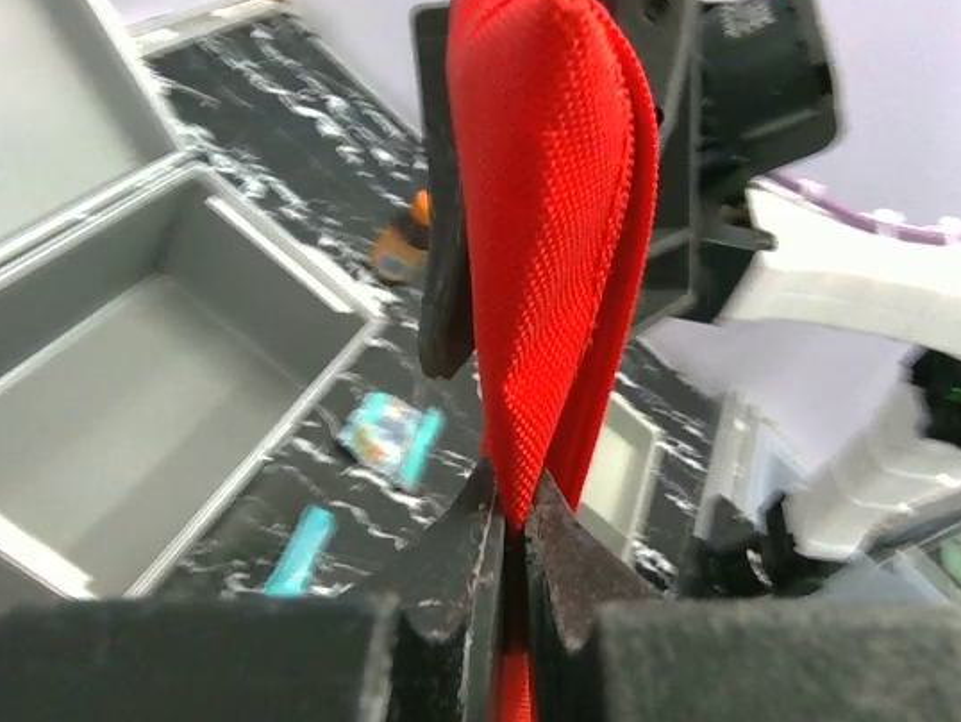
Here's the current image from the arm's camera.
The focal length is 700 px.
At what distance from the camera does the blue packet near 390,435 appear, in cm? 57.2 cm.
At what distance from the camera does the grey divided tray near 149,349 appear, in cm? 49.7 cm.
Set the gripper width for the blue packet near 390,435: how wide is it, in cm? 7.3 cm.
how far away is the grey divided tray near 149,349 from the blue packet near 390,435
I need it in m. 0.188 m.
